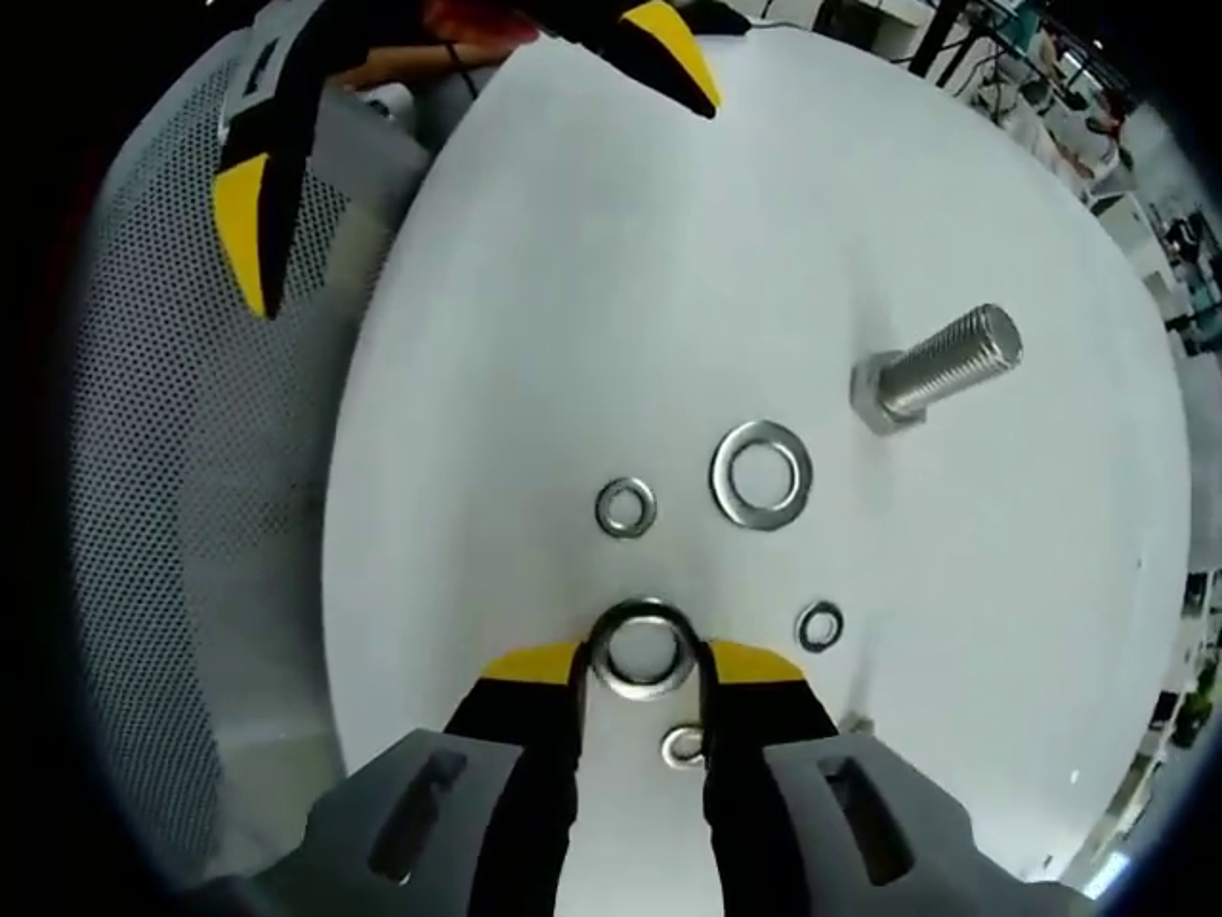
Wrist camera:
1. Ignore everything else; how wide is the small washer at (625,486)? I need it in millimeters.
19 mm
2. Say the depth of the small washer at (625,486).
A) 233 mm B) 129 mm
B)
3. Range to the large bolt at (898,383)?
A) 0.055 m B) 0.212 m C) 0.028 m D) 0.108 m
D)
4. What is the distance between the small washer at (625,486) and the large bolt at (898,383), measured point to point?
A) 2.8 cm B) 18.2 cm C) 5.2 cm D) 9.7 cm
D)
